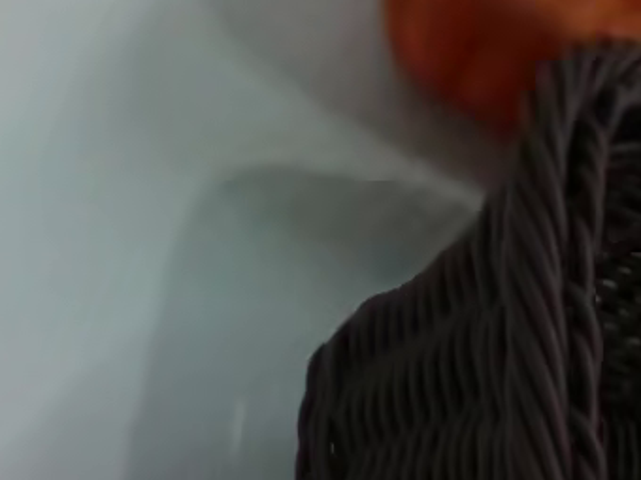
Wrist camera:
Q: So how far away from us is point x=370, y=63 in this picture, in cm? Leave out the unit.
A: 36.3
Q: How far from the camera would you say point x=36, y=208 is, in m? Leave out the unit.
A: 0.306
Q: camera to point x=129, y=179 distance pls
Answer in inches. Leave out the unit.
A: 12.5
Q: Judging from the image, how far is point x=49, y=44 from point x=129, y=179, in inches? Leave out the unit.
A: 2.0
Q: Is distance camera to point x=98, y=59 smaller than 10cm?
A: no
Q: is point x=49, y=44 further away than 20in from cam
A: no
